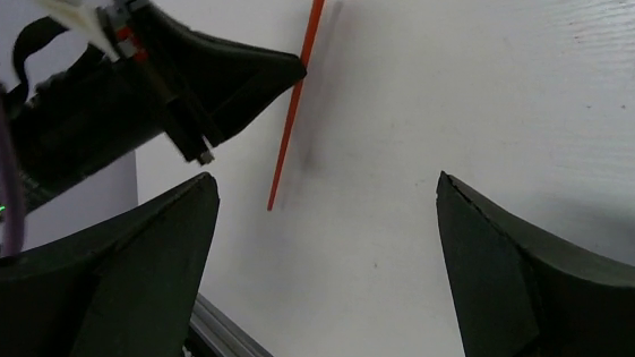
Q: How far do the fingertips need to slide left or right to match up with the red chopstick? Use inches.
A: Left: 0.6 inches.
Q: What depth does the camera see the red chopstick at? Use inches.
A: Around 12.6 inches.
